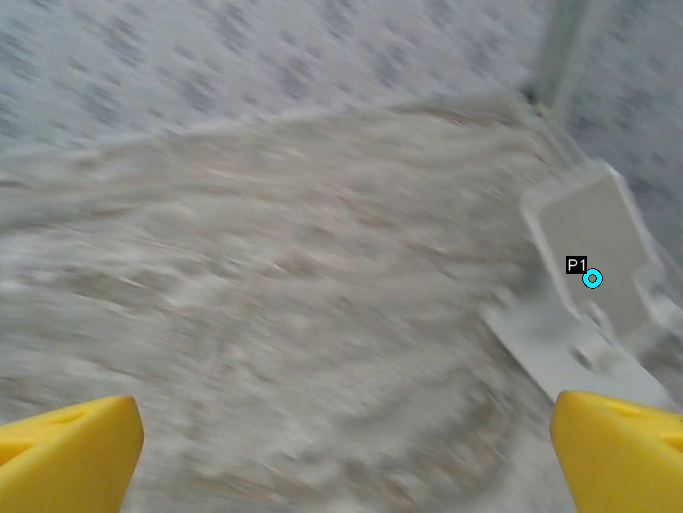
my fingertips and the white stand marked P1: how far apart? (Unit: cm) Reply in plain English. Something like 19.1 centimetres.
